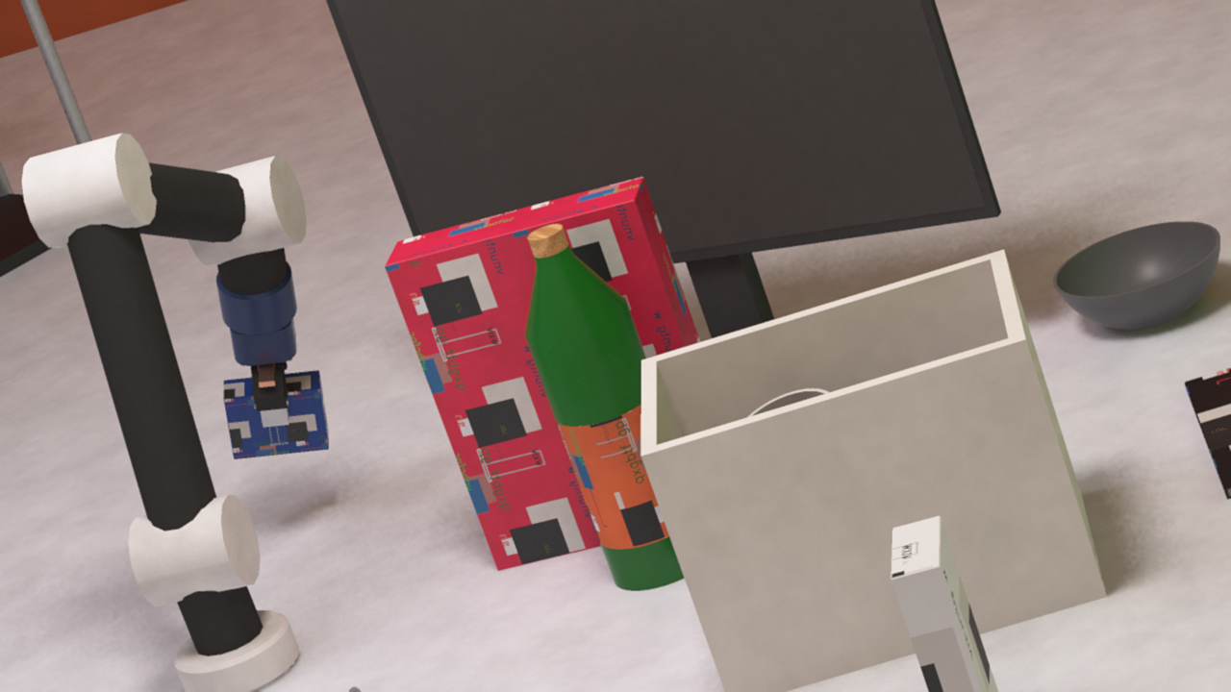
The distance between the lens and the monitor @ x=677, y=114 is three hundred sixty-seven centimetres.
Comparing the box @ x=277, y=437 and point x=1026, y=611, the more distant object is the box @ x=277, y=437.
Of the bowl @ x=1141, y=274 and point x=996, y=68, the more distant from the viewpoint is point x=996, y=68.
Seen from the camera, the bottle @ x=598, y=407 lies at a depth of three hundred thirty-seven centimetres.
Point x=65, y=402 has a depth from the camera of four hundred thirty-eight centimetres.
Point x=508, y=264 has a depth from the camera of three hundred forty-five centimetres.
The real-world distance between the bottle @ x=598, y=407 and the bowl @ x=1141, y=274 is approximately fifty-eight centimetres.
